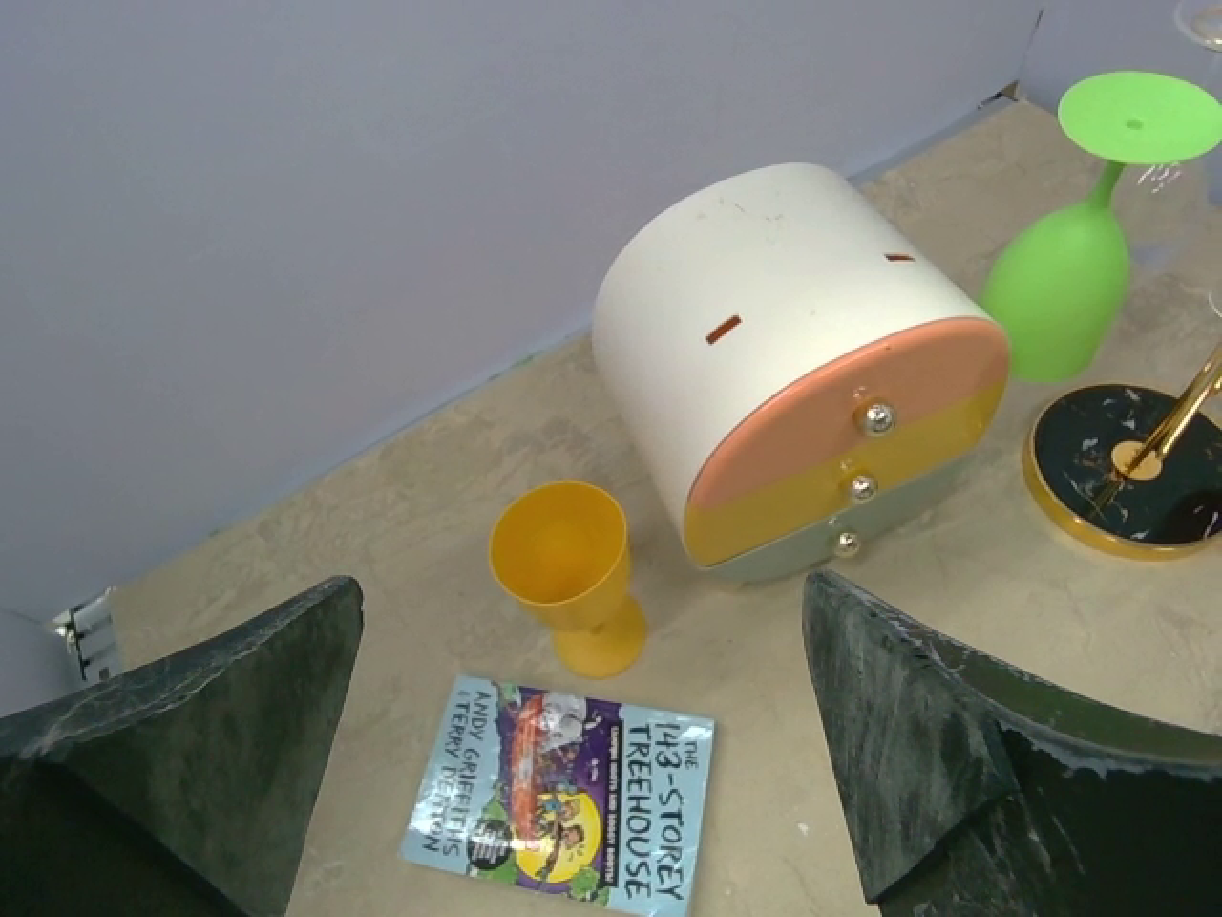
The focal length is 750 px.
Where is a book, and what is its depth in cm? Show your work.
Position in the image: (554, 793)
Endpoints: (426, 771), (702, 822)
Span in the image = sqrt((702 - 426)**2 + (822 - 771)**2) = 281 px
Real span ~ 19.7 cm
Depth = focal length * real span / span in the image = 750 * 19.7 / 281 = 52.6 cm
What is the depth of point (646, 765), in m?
0.51
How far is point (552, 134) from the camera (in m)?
0.61
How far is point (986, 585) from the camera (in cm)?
56.7
